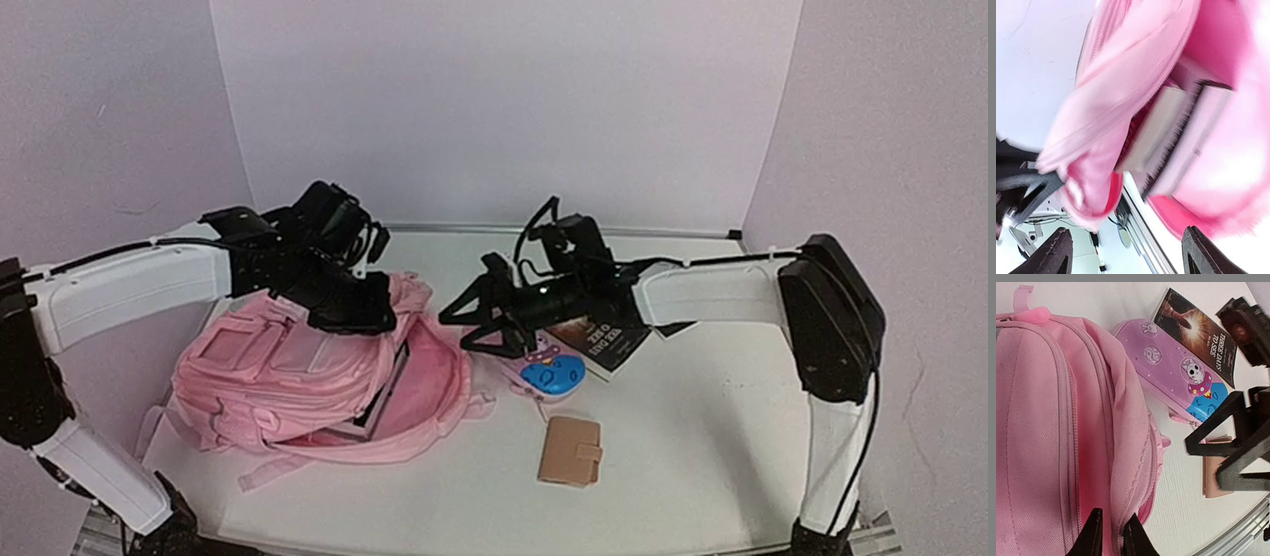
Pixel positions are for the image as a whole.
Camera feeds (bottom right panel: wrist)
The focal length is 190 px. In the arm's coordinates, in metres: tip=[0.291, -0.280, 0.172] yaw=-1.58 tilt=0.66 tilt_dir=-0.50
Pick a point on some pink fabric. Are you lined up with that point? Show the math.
Pink fabric: pixel (1120, 452)
Spot straight below the gripper: (1072, 468)
Offset right in the picture ≈ 0.000 m
Offset up in the picture ≈ 0.033 m
Picture right, in the arm's axes = (cos(yaw), sin(yaw)) = (cos(-1.58), sin(-1.58)) = (-0.009, -1.000)
Picture up, in the arm's axes = (-sin(yaw), cos(yaw)) = (1.000, -0.009)
Move = offset right × picture right + offset up × picture up = 0.000 × (-0.009, -1.000) + 0.033 × (1.000, -0.009) = (0.033, 0.000) m
New position = tip + move = (0.291, -0.280) + (0.033, 0.000) = (0.324, -0.280) m
Length of the move = √(0.033² + 0.000²) = 0.033 m
Lined up (within 0.02 m)? 0.033 ≥ 0.02, so no
